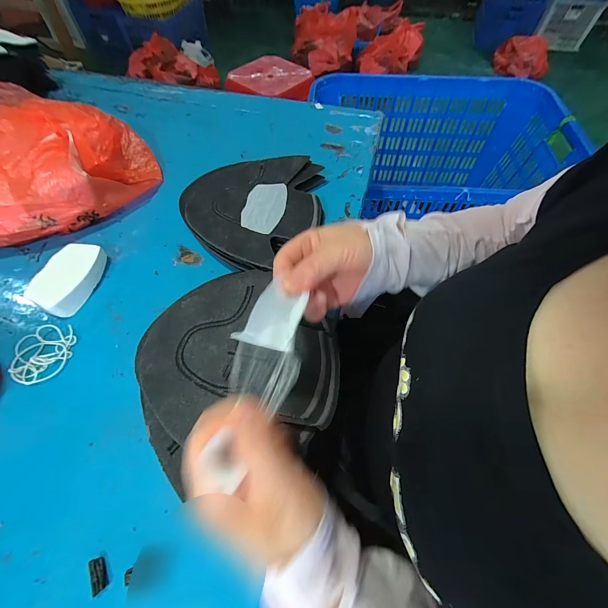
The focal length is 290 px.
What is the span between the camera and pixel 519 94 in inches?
32.21

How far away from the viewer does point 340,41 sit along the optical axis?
5.888 ft

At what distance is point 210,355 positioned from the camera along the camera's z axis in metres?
0.296

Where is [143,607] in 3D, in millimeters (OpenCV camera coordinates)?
(-125, 238, 229)

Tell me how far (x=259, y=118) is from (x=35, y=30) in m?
1.463

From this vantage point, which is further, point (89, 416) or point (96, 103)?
point (96, 103)

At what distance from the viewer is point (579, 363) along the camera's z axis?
0.486ft

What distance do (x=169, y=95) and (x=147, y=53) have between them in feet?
5.660

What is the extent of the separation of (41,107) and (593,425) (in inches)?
27.33

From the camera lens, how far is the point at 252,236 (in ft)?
1.258

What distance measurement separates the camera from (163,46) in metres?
1.818

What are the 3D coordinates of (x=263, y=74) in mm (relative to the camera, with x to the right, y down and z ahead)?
(-160, -917, 1172)

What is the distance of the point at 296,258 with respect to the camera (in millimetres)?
248

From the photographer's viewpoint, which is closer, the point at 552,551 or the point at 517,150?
the point at 552,551

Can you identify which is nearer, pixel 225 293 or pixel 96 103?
pixel 225 293

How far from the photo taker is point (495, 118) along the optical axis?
2.891 ft

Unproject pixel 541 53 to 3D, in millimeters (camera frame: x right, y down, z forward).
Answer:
(1457, -1536, 1794)

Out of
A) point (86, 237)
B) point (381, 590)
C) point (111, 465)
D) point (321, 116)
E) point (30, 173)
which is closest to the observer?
point (381, 590)

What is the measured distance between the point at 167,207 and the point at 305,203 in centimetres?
21.9

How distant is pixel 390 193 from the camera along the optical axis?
0.633 metres

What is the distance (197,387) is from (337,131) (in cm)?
51.3

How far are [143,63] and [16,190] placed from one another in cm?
204.9

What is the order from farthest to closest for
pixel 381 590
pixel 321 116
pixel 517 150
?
1. pixel 517 150
2. pixel 321 116
3. pixel 381 590
